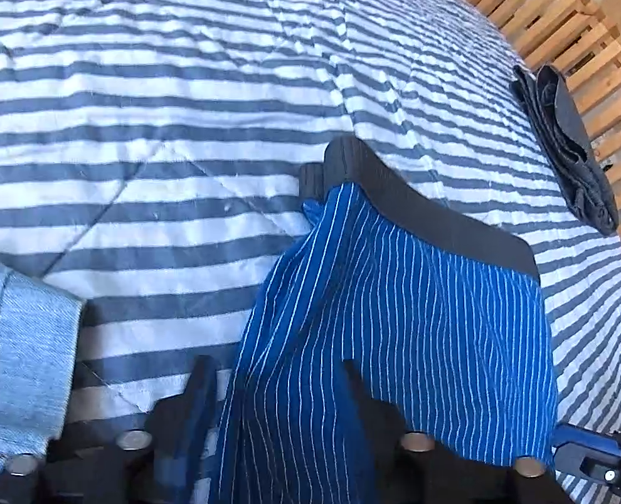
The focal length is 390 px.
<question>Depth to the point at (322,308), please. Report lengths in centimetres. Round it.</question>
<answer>~15 centimetres</answer>
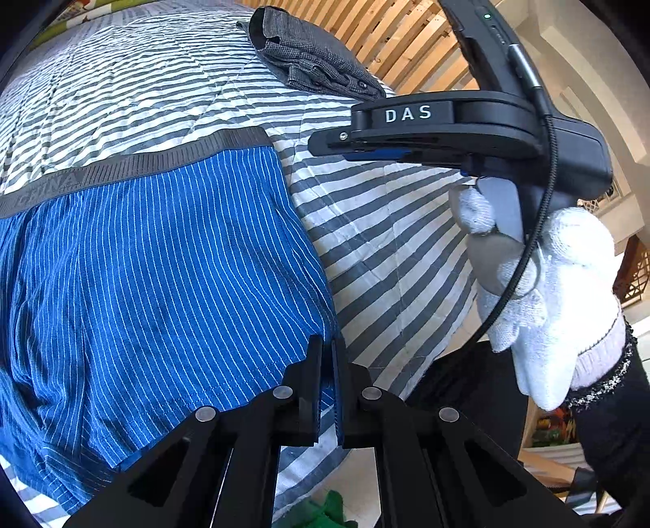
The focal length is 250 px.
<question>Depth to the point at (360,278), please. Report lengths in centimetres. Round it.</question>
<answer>~18 centimetres</answer>
